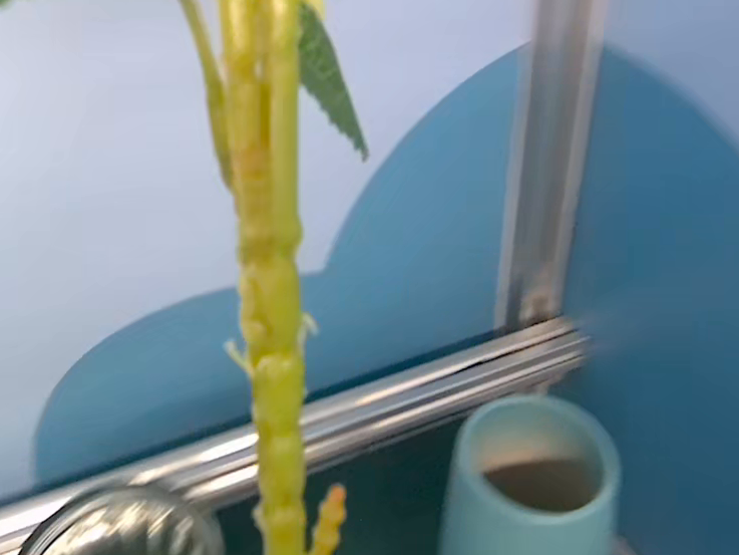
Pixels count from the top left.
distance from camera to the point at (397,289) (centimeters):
53.4
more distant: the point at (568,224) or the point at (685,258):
point at (568,224)
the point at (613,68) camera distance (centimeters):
46.2
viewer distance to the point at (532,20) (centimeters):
47.1
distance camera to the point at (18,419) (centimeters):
45.6
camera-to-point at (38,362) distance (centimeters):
44.3
